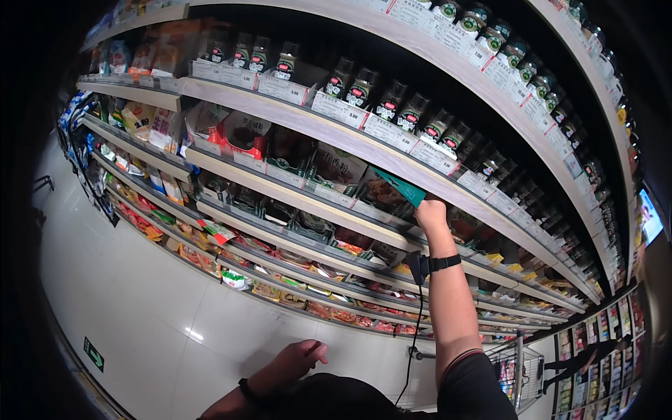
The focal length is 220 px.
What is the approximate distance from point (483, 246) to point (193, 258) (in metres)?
1.491

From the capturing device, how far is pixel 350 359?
1.272 meters

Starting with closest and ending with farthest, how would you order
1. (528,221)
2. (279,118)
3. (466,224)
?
(279,118)
(528,221)
(466,224)

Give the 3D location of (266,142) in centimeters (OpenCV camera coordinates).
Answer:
(-21.2, -17.0, 43.3)

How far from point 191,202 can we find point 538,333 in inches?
139.49

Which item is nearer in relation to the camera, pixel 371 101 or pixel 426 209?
pixel 371 101

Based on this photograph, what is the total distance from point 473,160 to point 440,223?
0.168 meters

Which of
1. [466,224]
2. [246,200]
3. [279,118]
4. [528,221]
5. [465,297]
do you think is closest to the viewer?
[279,118]

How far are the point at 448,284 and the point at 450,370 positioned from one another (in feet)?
0.562

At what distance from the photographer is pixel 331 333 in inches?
51.35

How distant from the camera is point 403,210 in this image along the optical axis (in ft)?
1.768

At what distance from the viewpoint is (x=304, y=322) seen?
51.06 inches

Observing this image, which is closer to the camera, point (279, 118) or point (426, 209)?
point (279, 118)

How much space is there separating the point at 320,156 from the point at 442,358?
48.8 cm

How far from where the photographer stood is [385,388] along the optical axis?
125.7 cm

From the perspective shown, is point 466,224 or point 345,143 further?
point 466,224

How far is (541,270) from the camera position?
0.712 m

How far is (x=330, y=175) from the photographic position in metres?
0.482

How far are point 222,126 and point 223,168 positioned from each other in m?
0.106

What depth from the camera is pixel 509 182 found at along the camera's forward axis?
463mm

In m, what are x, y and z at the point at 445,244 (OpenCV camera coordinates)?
(0.171, 0.054, 0.406)

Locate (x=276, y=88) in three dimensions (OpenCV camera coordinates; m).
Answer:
(-0.147, -0.226, 0.305)

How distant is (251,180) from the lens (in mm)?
454
